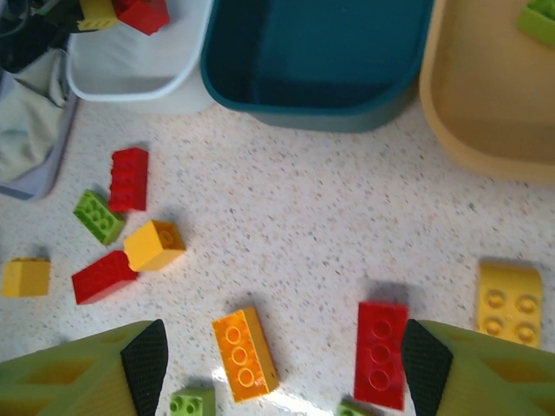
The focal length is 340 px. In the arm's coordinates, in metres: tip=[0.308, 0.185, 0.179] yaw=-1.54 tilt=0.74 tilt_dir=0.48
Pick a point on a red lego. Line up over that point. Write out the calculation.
Red lego: at (110, 273)
Going straight down, the gripper lands at: (365, 301)
Error right in the picture ≈ -0.239 m
Error up in the picture ≈ 0.021 m
Picture right, in the arm's axes = (cos(yaw), sin(yaw)) = (cos(-1.54), sin(-1.54)) = (0.031, -1.000)
Picture up, in the arm's axes = (-sin(yaw), cos(yaw)) = (1.000, 0.031)
Move = error right × picture right + error up × picture up = -0.239 × (0.031, -1.000) + 0.021 × (1.000, 0.031) = (0.014, 0.240) m
Target = tip + move = (0.308, 0.185) + (0.014, 0.240) = (0.322, 0.425) m
Length of the move = √(0.014² + 0.240²) = 0.240 m
Lined up before the move (within 0.02 m)? 0.240 ≥ 0.02, so no
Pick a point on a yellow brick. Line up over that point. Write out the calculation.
Yellow brick: at (154, 244)
Going straight down, the gripper lands at: (365, 301)
Error right in the picture ≈ -0.176 m
Error up in the picture ≈ 0.045 m
Picture right, in the arm's axes = (cos(yaw), sin(yaw)) = (cos(-1.54), sin(-1.54)) = (0.031, -1.000)
Picture up, in the arm's axes = (-sin(yaw), cos(yaw)) = (1.000, 0.031)
Move = error right × picture right + error up × picture up = -0.176 × (0.031, -1.000) + 0.045 × (1.000, 0.031) = (0.040, 0.177) m
Target = tip + move = (0.308, 0.185) + (0.040, 0.177) = (0.348, 0.362) m
Length of the move = √(0.040² + 0.177²) = 0.181 m
Lined up before the move (within 0.02 m)? 0.181 ≥ 0.02, so no
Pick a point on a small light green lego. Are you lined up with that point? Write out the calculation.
Small light green lego: at (101, 221)
Going straight down, the gripper lands at: (365, 301)
Error right in the picture ≈ -0.270 m
Error up in the picture ≈ 0.075 m
Picture right, in the arm's axes = (cos(yaw), sin(yaw)) = (cos(-1.54), sin(-1.54)) = (0.031, -1.000)
Picture up, in the arm's axes = (-sin(yaw), cos(yaw)) = (1.000, 0.031)
Move = error right × picture right + error up × picture up = -0.270 × (0.031, -1.000) + 0.075 × (1.000, 0.031) = (0.067, 0.272) m
Target = tip + move = (0.308, 0.185) + (0.067, 0.272) = (0.375, 0.457) m
Length of the move = √(0.067² + 0.272²) = 0.280 m
Lined up (within 0.02 m)? 0.280 ≥ 0.02, so no
